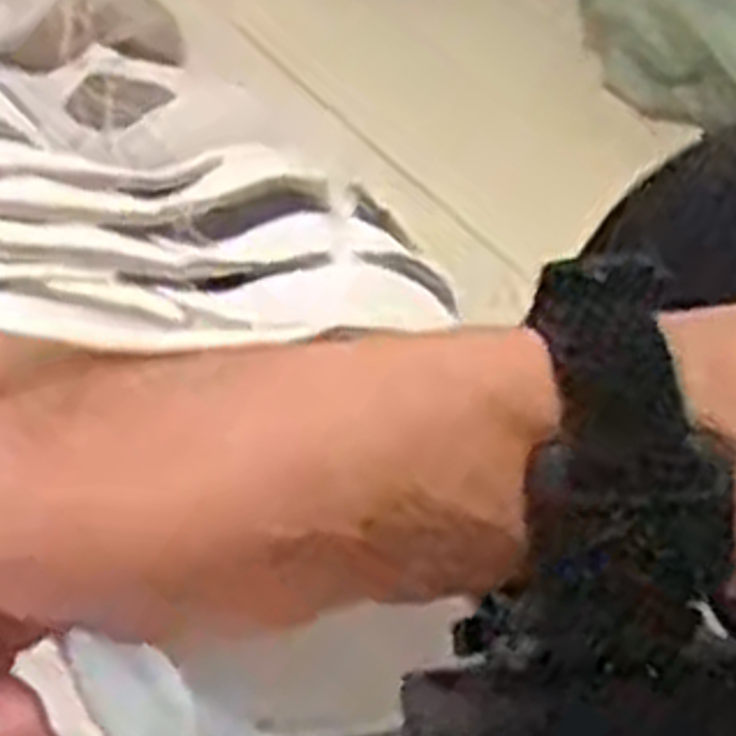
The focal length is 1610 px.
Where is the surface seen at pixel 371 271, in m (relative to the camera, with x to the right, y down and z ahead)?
(0.001, -0.030, 0.497)

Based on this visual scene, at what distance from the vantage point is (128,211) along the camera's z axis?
0.530 m

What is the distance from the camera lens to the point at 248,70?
4.709 ft

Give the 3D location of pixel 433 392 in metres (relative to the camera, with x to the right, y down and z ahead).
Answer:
(0.011, 0.004, 0.273)

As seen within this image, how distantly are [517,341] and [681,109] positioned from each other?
40.34 inches

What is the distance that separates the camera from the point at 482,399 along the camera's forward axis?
27.4 centimetres

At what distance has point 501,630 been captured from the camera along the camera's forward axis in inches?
11.89

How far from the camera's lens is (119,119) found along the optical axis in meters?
0.665

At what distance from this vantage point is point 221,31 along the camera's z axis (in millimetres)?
1426

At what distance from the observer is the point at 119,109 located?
2.177ft

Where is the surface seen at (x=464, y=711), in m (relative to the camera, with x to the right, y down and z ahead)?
(0.018, 0.063, 0.307)

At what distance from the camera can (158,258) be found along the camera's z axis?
1.675 ft

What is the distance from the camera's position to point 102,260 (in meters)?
0.501
